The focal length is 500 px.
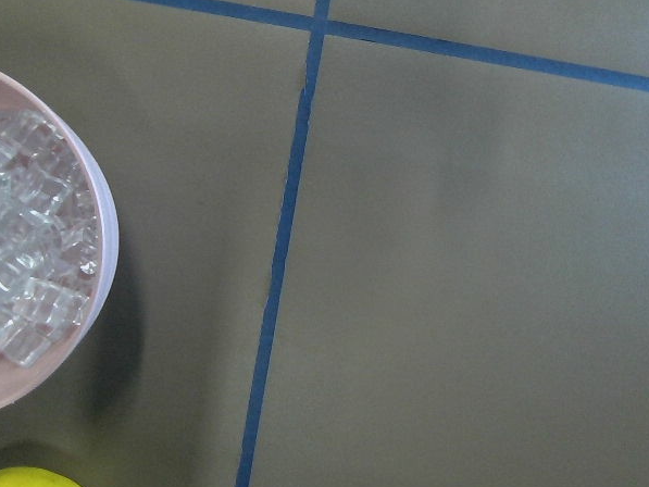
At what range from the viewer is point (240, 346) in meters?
0.38

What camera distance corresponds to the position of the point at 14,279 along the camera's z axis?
310 millimetres

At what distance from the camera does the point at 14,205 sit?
0.984 ft

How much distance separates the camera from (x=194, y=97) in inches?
14.24

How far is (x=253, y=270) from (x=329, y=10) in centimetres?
19.6

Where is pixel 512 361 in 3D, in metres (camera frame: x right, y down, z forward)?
(0.142, 0.089, 0.379)

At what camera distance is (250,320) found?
1.226 feet

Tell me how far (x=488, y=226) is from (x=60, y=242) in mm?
291

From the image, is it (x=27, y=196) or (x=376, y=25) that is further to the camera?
(x=376, y=25)

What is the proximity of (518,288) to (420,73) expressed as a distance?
17.4 cm

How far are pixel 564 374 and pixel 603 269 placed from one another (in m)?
0.09

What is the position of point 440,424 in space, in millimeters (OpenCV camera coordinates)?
(88, 137, 382)

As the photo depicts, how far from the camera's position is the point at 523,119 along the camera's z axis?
367 mm

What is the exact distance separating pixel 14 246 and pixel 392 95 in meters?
0.27

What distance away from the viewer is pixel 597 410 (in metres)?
0.38

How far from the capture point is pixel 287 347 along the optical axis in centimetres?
37.6

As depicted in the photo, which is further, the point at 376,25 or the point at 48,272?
the point at 376,25

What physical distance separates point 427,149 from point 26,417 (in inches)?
14.11

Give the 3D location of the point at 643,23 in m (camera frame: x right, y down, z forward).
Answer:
(0.232, -0.161, 0.363)

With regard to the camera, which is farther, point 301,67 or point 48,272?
point 301,67

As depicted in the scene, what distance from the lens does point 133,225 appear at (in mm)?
367
